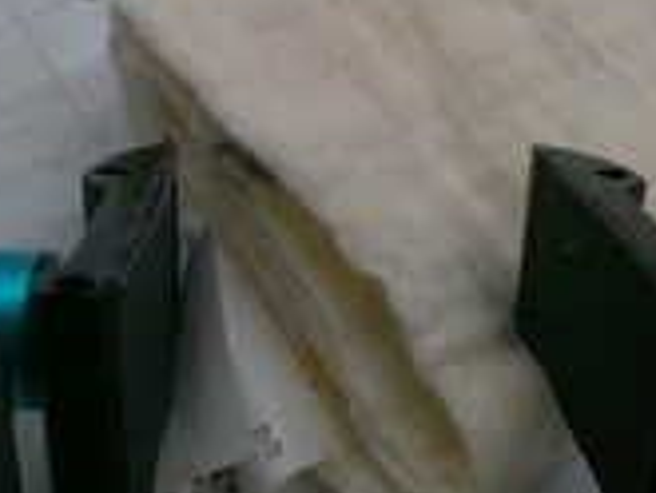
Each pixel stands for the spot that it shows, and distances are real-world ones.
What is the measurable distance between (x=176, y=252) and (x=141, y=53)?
23 millimetres

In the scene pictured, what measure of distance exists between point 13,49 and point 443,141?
0.219ft

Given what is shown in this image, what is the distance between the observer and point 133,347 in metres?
0.075

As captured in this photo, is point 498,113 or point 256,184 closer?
point 256,184

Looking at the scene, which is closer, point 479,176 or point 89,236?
point 89,236

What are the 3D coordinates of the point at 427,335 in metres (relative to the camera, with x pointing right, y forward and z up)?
(0.010, 0.089, -0.009)

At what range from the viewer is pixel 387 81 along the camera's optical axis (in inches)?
4.04

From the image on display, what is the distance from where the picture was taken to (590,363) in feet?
0.269

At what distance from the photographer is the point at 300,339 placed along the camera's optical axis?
0.093m

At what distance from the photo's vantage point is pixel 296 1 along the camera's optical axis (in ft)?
0.334

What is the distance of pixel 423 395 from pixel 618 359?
0.021 m

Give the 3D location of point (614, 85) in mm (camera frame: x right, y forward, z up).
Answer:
(43, 130, 24)

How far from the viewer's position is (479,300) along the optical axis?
9.4 centimetres

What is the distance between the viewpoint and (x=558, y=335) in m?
0.087

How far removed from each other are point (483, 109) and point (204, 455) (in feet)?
0.183

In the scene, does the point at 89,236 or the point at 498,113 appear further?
the point at 498,113

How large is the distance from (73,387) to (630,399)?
1.83 inches

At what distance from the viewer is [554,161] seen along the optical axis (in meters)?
0.090

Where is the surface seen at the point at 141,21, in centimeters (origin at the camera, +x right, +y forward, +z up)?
(-2.1, 9.4, 2.5)

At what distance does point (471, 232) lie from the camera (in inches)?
3.83

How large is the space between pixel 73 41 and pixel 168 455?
6.8cm
